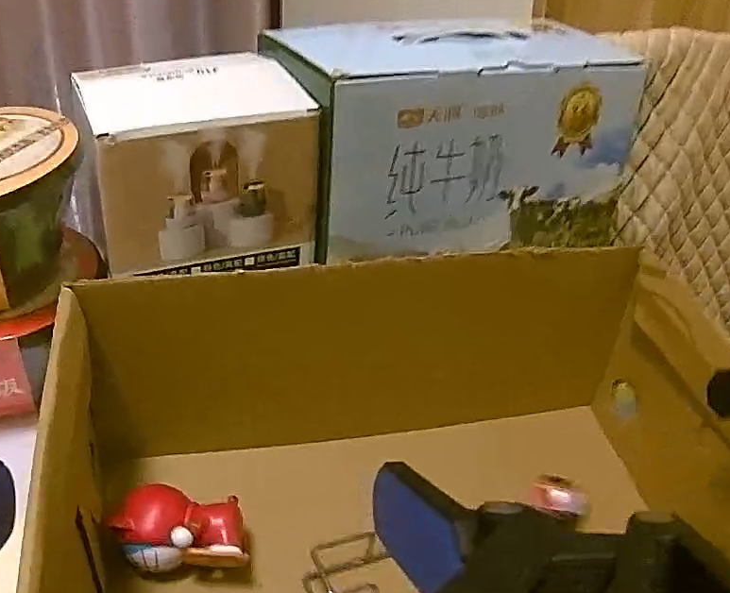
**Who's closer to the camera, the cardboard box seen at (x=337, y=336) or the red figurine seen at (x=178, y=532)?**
The red figurine is the nearer one.

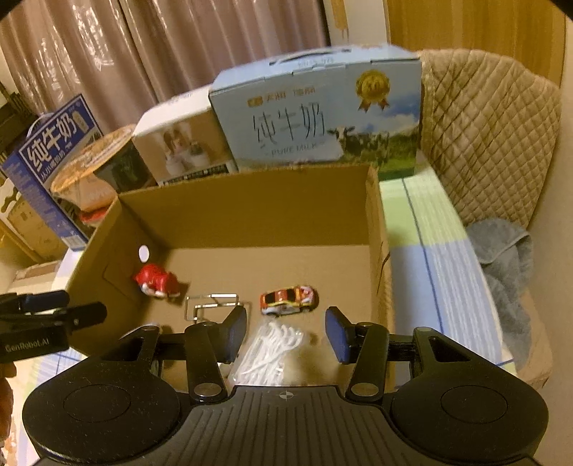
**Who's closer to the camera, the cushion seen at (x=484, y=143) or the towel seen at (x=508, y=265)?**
The cushion is the nearer one.

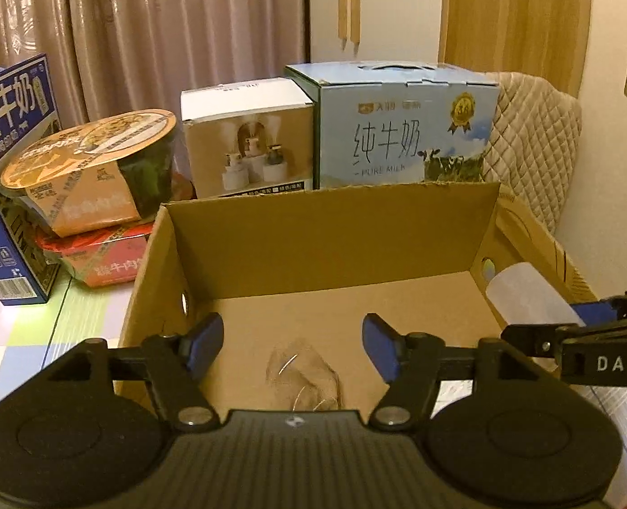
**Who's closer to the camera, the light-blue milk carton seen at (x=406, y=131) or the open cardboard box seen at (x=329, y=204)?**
The open cardboard box is the nearer one.

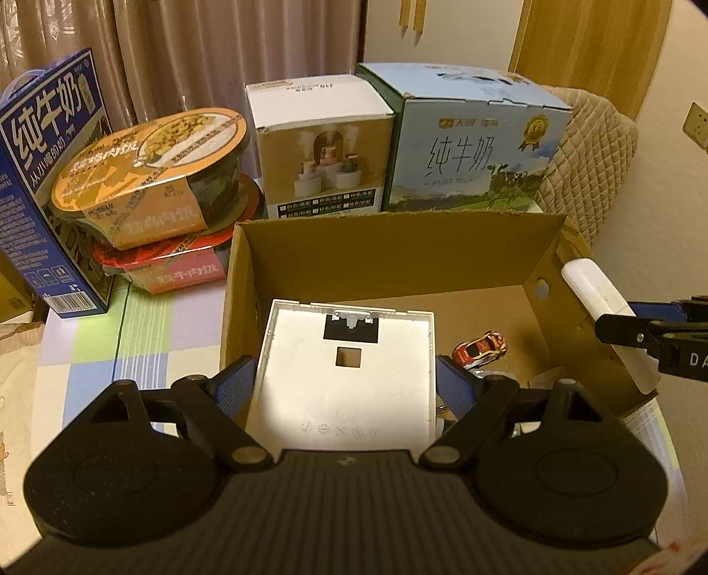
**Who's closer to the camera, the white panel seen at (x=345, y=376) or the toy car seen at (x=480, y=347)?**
The white panel is the nearer one.

